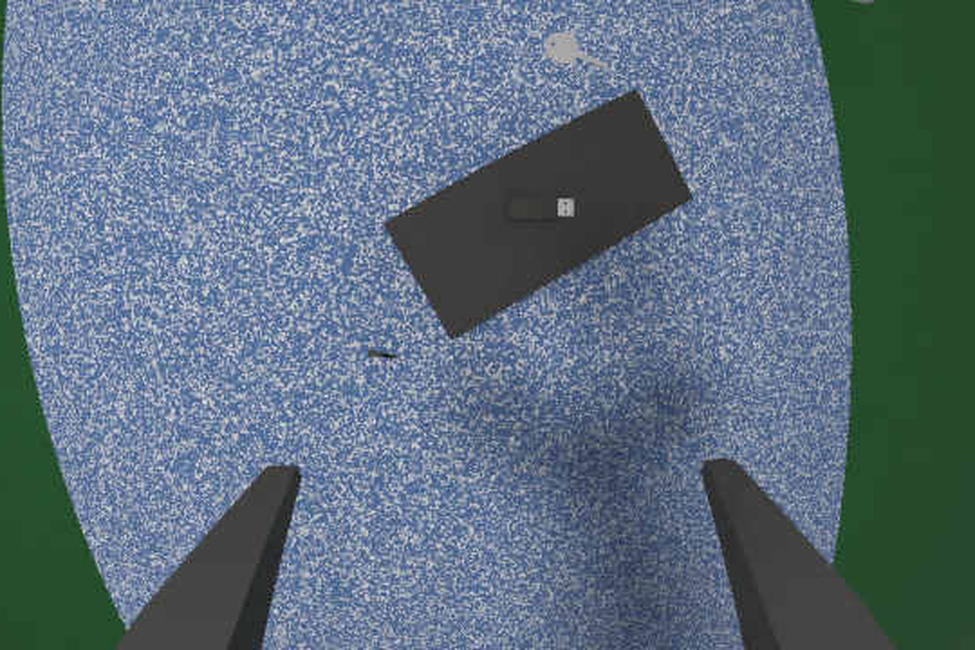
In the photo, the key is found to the right of the gripper.
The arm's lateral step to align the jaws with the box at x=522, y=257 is 1.9 cm right.
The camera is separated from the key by 39.6 cm.
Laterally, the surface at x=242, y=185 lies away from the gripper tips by 18.9 cm left.
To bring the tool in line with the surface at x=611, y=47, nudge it right.
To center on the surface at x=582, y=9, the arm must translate right.
